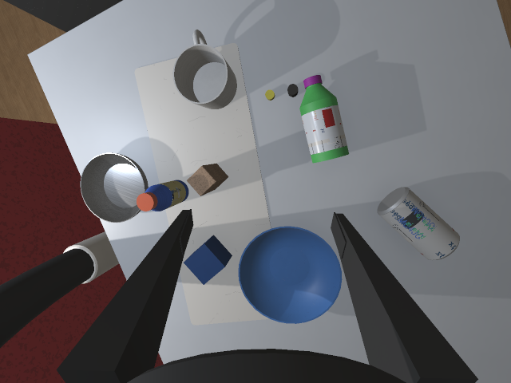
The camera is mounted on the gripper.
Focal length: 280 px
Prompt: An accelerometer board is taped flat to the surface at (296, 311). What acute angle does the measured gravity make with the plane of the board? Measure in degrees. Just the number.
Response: 37

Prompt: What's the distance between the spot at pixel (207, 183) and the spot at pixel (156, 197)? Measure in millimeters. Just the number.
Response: 88

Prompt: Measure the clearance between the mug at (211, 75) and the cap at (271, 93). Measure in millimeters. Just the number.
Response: 56

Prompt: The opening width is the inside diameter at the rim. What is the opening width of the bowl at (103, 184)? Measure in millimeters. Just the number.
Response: 136

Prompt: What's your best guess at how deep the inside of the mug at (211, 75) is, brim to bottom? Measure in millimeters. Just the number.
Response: 78

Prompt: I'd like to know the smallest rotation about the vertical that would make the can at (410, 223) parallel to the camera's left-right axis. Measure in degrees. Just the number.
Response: 42

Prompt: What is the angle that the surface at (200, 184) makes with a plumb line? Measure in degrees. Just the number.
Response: 90

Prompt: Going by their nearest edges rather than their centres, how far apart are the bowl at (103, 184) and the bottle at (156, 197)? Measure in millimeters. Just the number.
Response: 25

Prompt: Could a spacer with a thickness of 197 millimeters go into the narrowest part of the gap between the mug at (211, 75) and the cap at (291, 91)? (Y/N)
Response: N

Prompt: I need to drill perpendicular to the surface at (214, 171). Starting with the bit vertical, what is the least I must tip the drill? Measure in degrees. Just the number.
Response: 90

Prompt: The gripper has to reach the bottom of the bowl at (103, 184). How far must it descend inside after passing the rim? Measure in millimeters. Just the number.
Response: 39

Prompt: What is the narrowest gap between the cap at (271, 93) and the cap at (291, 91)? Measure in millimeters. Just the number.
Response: 24

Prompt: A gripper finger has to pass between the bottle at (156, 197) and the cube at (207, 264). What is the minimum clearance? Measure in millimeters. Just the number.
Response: 92

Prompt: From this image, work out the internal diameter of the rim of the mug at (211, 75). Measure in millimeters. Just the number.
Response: 88

